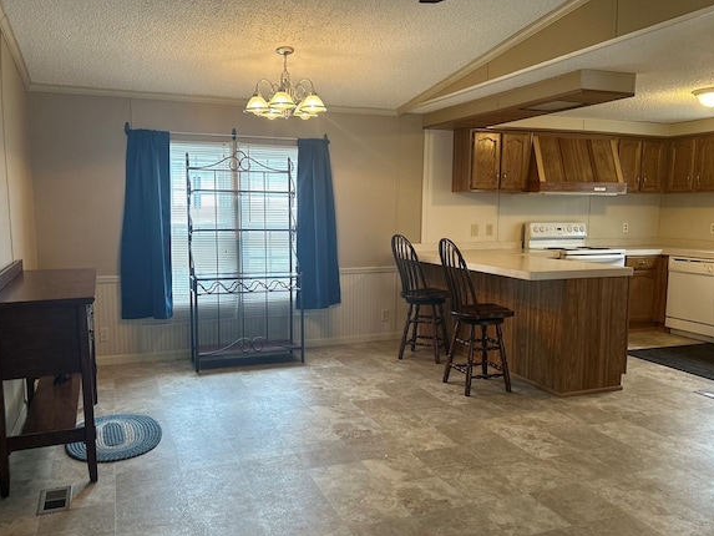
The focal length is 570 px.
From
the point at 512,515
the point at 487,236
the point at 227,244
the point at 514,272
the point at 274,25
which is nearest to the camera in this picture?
the point at 512,515

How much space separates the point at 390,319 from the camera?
5.68 m

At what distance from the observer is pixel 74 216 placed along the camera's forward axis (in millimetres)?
4507

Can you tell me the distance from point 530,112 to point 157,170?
9.84ft

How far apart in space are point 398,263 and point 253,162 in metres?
1.53

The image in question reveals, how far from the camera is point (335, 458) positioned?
2.95 metres

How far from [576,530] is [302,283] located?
321 centimetres

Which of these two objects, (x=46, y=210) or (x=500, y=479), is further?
(x=46, y=210)

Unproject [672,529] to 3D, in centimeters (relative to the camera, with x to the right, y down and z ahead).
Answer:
(128, 106, 232)

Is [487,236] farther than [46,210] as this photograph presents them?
Yes

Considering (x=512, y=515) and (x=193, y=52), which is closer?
(x=512, y=515)

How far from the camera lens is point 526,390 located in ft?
13.4

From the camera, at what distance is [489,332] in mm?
4740

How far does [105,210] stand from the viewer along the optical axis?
4592 millimetres

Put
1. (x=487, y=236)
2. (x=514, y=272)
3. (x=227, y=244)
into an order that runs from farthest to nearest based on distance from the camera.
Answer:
1. (x=487, y=236)
2. (x=227, y=244)
3. (x=514, y=272)

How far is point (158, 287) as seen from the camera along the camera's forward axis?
15.3 ft

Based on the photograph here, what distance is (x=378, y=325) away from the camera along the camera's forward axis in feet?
18.5

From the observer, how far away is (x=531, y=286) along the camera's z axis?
418cm

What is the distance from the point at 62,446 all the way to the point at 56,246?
1.97 metres

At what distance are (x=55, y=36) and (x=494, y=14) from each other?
2.55 metres

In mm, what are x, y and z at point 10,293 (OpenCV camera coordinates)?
(-1600, 118, 2631)

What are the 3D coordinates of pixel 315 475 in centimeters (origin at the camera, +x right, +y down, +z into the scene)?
(-20, 100, 275)

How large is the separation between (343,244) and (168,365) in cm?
188
